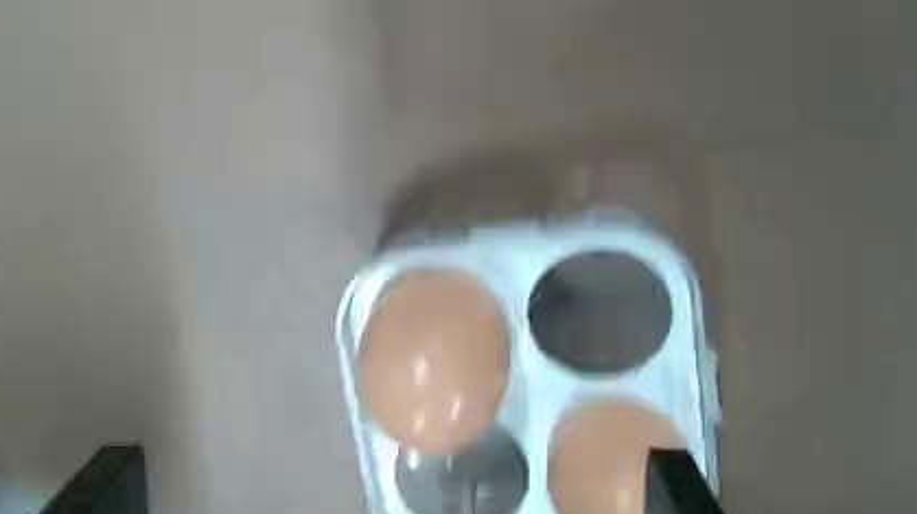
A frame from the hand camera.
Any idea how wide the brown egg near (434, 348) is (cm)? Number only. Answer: 4.1
